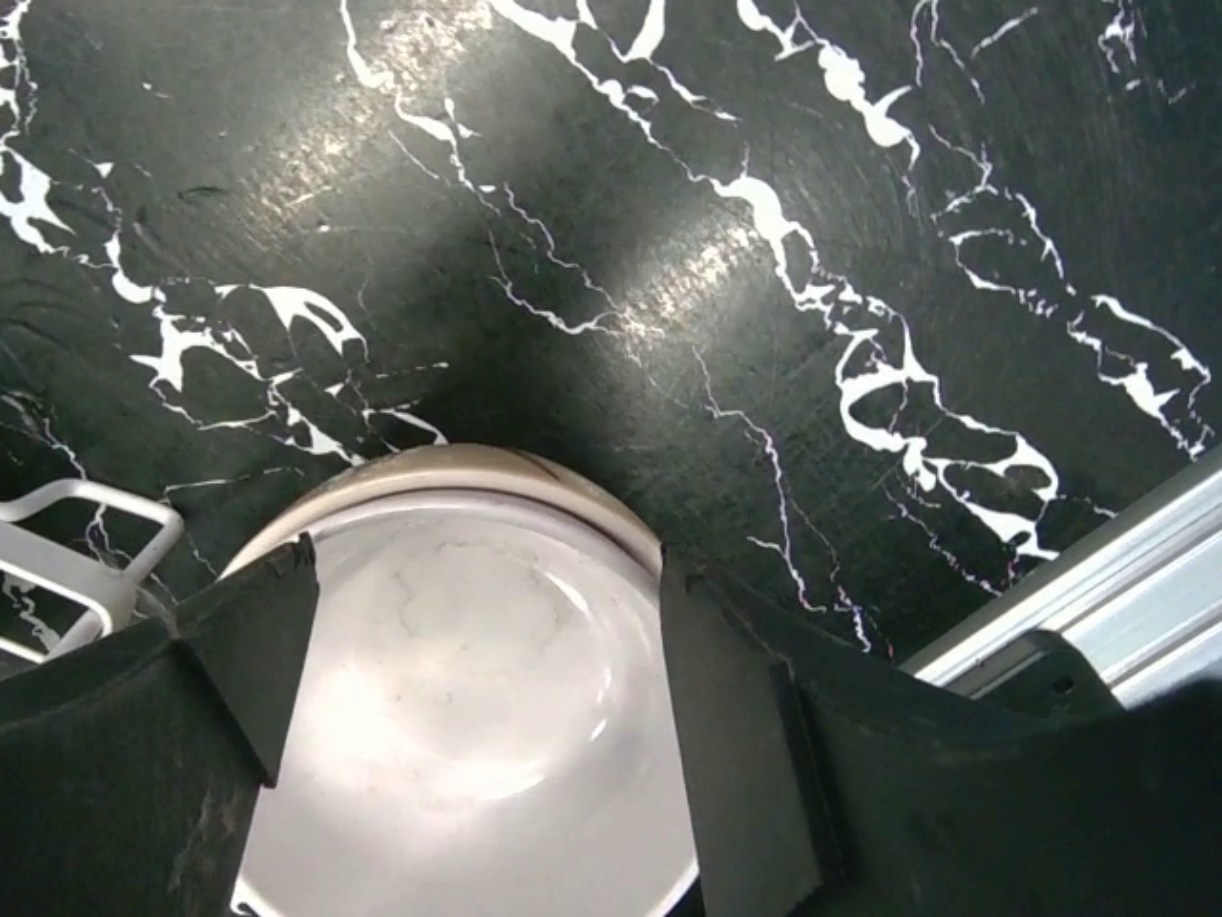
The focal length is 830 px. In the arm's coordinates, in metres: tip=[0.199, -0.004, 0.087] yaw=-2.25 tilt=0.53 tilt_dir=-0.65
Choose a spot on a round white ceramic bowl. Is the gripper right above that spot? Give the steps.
Round white ceramic bowl: pixel (480, 793)
Going straight down, the gripper lands at: (496, 434)
Offset right in the image ≈ -0.005 m
Offset up in the image ≈ -0.080 m
Image right, in the arm's axes = (cos(yaw), sin(yaw)) = (cos(-2.25), sin(-2.25)) = (-0.628, -0.778)
Image up, in the arm's axes = (-sin(yaw), cos(yaw)) = (0.778, -0.628)
Move = offset right × image right + offset up × image up = -0.005 × (-0.628, -0.778) + (-0.080) × (0.778, -0.628) = (-0.059, 0.054) m
Goal = tip + move = (0.199, -0.004) + (-0.059, 0.054) = (0.140, 0.050) m
Distance to move = √((-0.059)² + 0.054²) = 0.080 m
Lined up (within 0.02 m)? 0.080 ≥ 0.02, so no
